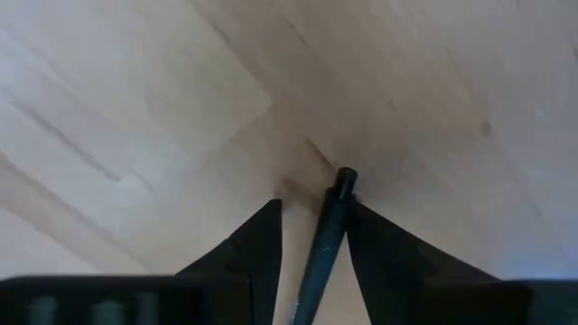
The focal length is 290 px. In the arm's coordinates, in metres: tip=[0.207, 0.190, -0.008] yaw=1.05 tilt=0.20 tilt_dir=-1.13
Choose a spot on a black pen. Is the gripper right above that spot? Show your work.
Black pen: pixel (327, 236)
Where the gripper would land: (317, 204)
Error right in the image: about 0.004 m
Error up in the image: about -0.013 m
Image right, in the arm's axes = (cos(yaw), sin(yaw)) = (cos(1.05), sin(1.05)) = (0.498, 0.867)
Image up, in the arm's axes = (-sin(yaw), cos(yaw)) = (-0.867, 0.498)
Move = error right * image right + error up * image up = 0.004 * (0.498, 0.867) + (-0.013) * (-0.867, 0.498) = (0.013, -0.003) m
Target = tip + move = (0.207, 0.190) + (0.013, -0.003) = (0.220, 0.187) m
Length of the move = sqrt(0.013^2 + (-0.003)^2) = 0.013 m
Lined up (within 0.02 m)? 0.013 < 0.02, so yes
